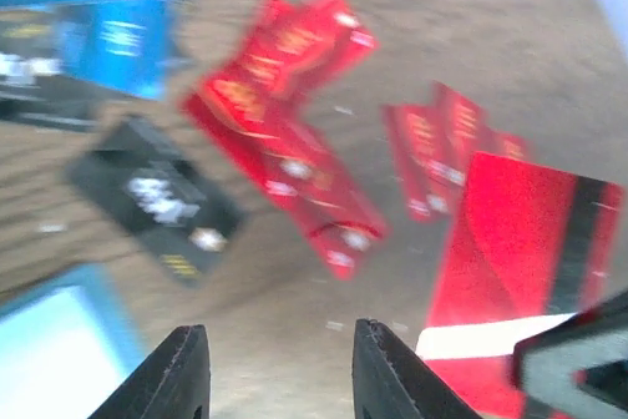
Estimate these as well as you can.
Operator: From the camera's viewpoint, would 'go left of the red credit card near x=536, y=227' be a good hint for finding the black card near x=137, y=176?
A) yes B) no
Robot: A)
Operator: If a tracker's offset is estimated x minus true x (rightward positive), and it put the estimate on the red credit card near x=536, y=227 when the truth was the black card near x=137, y=176, is the offset negative or positive?
A) negative B) positive
Robot: B)
